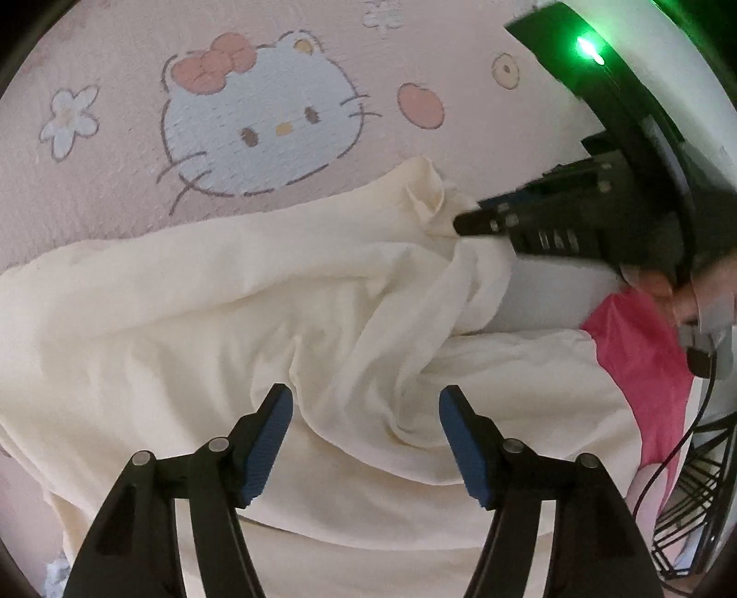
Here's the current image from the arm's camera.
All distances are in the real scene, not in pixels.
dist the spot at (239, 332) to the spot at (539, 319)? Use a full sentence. The distance from the spot at (239, 332) to the spot at (539, 319) is 8.1 inches.
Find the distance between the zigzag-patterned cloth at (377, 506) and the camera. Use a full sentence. This image doesn't seem to have a zigzag-patterned cloth in it.
